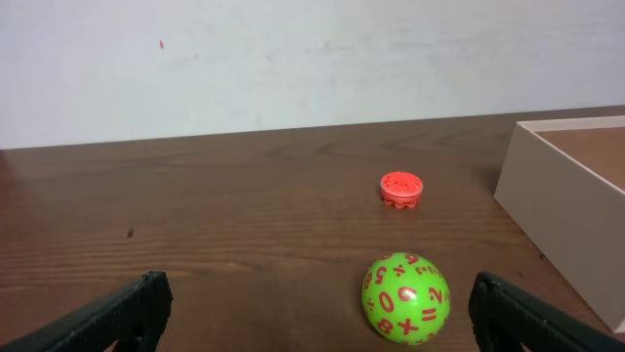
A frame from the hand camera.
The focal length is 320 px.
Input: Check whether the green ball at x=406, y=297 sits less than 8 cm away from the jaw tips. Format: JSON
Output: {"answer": false}
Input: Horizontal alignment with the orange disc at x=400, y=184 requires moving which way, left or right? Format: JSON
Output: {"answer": "right"}
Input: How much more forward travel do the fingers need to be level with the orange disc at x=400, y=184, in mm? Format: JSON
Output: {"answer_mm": 277}
